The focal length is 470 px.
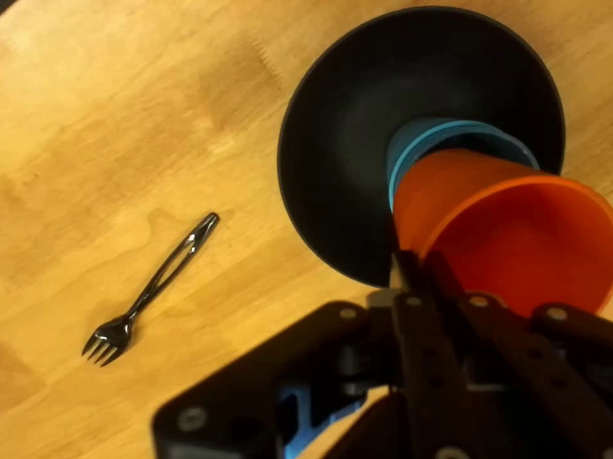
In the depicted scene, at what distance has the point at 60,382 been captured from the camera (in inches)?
16.63

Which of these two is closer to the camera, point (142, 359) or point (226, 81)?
point (226, 81)

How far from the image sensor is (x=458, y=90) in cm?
31.4

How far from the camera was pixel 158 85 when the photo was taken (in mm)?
324

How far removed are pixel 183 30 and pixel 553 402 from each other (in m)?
0.31

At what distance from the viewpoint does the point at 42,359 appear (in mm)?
414

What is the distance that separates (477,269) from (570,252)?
0.149 ft

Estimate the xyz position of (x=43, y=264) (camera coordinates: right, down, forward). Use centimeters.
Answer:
(-20.5, 2.8, 37.9)

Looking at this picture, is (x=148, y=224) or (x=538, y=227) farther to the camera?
(x=148, y=224)

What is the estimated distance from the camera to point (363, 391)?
12.4cm

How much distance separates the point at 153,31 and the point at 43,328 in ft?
0.85

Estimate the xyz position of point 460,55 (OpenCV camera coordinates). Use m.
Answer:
(0.097, -0.109, 0.289)

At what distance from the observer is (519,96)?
0.28 metres

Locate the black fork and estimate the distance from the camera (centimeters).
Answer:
(157,287), 37.8 centimeters

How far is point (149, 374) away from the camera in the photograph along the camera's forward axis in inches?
16.43

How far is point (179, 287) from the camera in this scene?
0.38m

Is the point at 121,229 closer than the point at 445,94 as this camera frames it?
No

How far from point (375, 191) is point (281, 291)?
11.3cm
